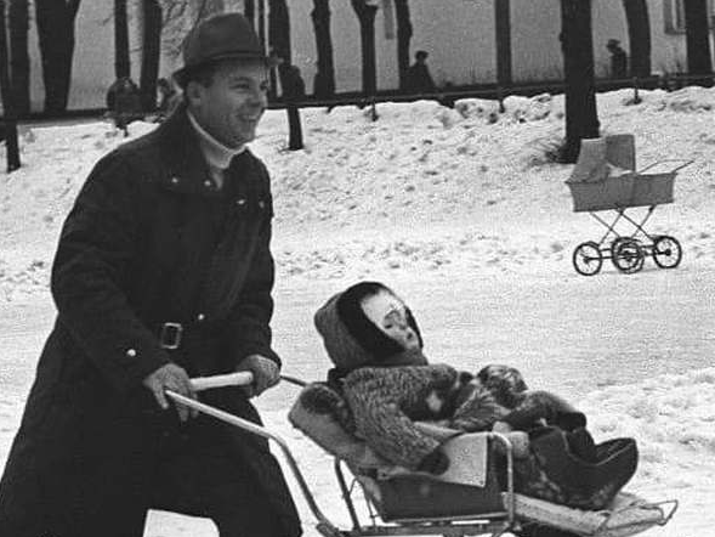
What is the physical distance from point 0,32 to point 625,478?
36.0 meters

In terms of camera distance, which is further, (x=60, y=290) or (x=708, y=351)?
(x=708, y=351)

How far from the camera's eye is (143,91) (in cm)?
4309

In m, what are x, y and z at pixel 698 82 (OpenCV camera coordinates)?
(4.80, -2.62, 36.47)

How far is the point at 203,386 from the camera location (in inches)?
208

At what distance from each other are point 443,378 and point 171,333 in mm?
649

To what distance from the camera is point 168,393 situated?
17.3 feet

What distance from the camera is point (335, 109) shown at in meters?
37.2

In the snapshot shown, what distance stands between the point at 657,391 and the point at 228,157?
20.3ft

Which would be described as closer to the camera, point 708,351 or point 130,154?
point 130,154

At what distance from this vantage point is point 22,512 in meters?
5.52

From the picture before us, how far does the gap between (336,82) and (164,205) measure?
48583 mm

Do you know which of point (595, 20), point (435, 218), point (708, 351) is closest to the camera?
point (708, 351)

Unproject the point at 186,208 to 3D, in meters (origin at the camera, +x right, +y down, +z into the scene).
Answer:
(-0.37, -0.13, 5.53)

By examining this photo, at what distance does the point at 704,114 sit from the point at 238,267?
2898cm

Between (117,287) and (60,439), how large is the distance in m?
0.37

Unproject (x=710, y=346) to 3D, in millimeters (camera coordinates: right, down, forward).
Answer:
(2085, 462, 15294)

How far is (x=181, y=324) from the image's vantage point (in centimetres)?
557

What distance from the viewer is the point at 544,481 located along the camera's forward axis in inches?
196

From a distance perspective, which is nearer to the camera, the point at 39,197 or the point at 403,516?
the point at 403,516

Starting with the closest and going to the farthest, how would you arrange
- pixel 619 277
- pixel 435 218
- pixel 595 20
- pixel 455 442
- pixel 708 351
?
pixel 455 442, pixel 708 351, pixel 619 277, pixel 435 218, pixel 595 20

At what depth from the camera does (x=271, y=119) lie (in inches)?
1477

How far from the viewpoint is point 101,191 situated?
18.0ft
